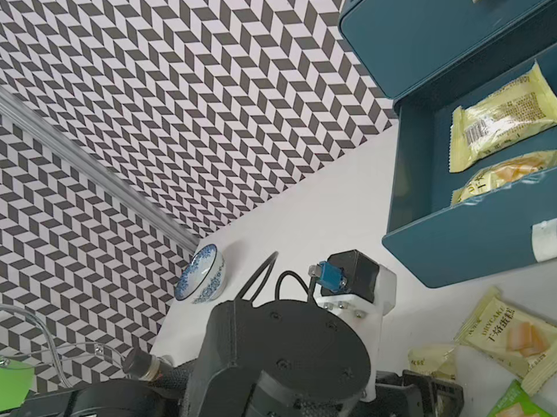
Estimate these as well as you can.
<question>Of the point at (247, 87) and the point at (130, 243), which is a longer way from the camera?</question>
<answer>point at (130, 243)</answer>
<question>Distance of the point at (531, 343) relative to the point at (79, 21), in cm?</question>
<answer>72.2</answer>
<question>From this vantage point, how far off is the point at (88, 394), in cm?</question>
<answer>17.4</answer>
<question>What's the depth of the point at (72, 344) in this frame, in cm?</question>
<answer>75.6</answer>
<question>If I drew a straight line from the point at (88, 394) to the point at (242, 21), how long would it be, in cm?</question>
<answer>53.9</answer>
